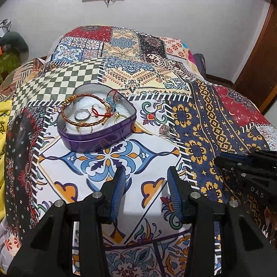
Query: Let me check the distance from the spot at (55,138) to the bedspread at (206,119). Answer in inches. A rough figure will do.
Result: 10 in
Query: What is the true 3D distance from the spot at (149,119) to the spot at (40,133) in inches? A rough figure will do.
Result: 7 in
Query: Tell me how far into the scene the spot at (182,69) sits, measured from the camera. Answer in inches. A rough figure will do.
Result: 21 in
